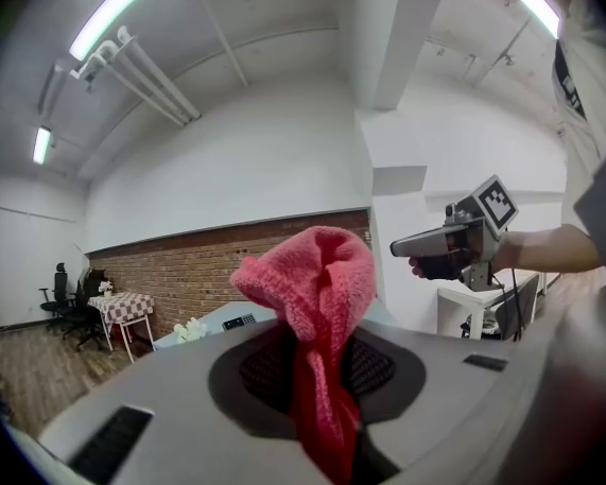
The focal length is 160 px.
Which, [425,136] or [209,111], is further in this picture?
[209,111]

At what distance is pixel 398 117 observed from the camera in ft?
2.847

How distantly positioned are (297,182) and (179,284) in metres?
1.577

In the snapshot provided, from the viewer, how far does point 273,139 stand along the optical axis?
1215 millimetres

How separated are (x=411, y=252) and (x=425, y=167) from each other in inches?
41.84

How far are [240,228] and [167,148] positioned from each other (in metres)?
1.481

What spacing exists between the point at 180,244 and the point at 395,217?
1.981 m

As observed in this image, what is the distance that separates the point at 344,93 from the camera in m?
1.151

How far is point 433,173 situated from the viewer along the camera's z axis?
991mm

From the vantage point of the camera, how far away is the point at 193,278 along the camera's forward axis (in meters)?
1.407

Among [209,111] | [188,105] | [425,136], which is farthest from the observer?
[209,111]

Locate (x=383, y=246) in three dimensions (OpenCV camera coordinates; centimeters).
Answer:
(53.9, 3.1, 100.2)

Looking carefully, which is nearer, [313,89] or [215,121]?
[313,89]

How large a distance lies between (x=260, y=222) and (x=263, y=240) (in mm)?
159

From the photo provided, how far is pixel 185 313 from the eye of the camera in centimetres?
140.0

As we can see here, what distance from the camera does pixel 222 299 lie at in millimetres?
1352

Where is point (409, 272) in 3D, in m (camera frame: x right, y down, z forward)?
(0.723, 0.208, 0.967)

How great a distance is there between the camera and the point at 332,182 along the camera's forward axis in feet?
3.723

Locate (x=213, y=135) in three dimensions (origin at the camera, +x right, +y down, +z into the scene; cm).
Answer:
(-91.0, -108.1, 131.2)

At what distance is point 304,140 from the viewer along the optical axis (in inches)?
46.41

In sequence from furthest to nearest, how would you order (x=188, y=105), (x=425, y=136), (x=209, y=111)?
(x=209, y=111) → (x=188, y=105) → (x=425, y=136)

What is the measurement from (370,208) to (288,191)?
0.630m
